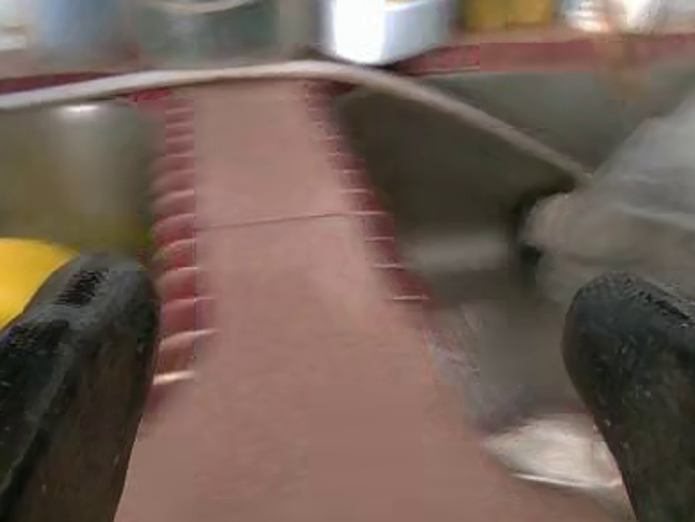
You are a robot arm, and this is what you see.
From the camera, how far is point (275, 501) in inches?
6.7

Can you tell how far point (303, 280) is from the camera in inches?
9.8

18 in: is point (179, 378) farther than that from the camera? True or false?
False

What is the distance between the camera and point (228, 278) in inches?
9.9

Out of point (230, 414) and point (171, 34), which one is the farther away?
point (171, 34)

